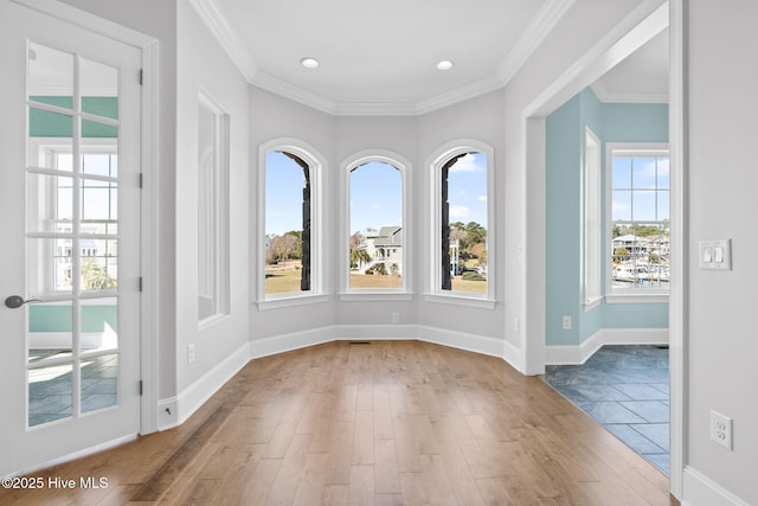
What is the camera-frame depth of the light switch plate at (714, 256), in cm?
175.4
